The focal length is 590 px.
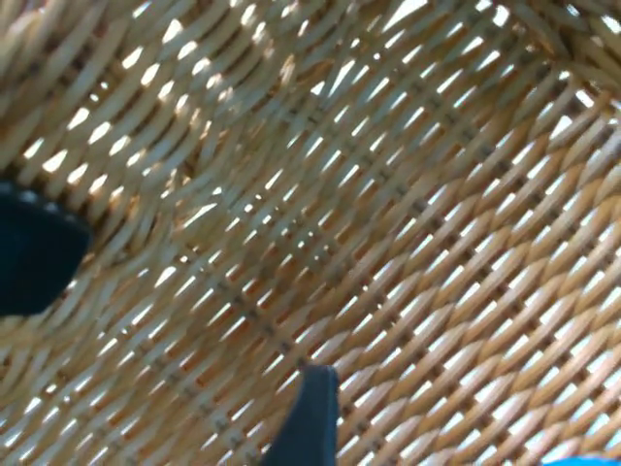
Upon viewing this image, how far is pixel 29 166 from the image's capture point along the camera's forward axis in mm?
124

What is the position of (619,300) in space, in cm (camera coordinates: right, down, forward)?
(9.7, 1.6, 18.7)

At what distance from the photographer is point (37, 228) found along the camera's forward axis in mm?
111

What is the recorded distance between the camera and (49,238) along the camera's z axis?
114 millimetres

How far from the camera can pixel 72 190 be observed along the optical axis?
133 millimetres

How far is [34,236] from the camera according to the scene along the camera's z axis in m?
0.111

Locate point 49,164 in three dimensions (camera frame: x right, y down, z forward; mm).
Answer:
(-55, -18, 127)

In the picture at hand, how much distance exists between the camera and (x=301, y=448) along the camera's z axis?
3.35 inches

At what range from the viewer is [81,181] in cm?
13.4

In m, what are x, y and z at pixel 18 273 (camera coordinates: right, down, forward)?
(-0.054, 0.004, 0.111)

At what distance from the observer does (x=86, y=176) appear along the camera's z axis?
13.4 centimetres

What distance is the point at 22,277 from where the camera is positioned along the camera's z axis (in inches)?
4.40
